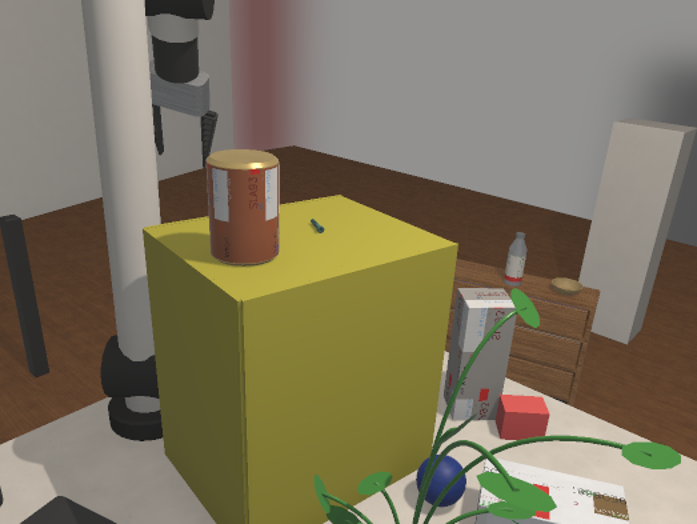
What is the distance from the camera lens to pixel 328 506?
0.561m

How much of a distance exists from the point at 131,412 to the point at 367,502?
0.374 metres

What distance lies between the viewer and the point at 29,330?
7.786ft

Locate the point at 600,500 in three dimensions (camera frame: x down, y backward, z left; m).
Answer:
(0.295, -0.718, -0.311)

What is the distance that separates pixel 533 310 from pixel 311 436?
30.8cm

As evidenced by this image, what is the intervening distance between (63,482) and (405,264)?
546mm

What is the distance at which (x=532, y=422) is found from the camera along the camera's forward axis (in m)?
0.905

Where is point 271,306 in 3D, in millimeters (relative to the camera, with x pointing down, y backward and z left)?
(43, -586, 75)

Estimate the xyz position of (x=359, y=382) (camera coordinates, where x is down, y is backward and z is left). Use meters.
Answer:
(0.143, -0.705, -0.013)

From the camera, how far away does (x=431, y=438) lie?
844 millimetres

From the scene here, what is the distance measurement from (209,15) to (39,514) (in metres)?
0.691

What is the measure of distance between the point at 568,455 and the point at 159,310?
0.632 m

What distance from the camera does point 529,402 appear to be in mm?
926

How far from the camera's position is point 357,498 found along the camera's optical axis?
78.2cm

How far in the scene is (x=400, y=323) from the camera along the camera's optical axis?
0.717 meters

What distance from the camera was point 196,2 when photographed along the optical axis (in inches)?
32.07

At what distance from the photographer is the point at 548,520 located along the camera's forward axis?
0.685m
